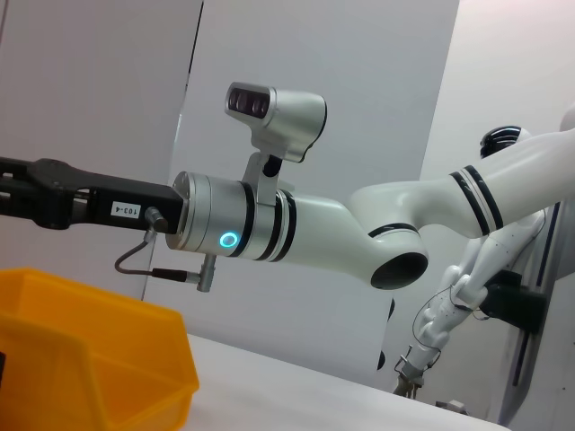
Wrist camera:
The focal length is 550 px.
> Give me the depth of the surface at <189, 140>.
0.91 m
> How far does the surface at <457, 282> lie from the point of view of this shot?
1.96 m
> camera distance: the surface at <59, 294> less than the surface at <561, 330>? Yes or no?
yes
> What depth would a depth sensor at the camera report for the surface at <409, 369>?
2.02 m
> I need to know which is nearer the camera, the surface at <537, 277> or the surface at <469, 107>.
the surface at <537, 277>
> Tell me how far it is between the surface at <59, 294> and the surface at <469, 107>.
2.20 m
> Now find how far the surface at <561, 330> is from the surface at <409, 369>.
0.53 m
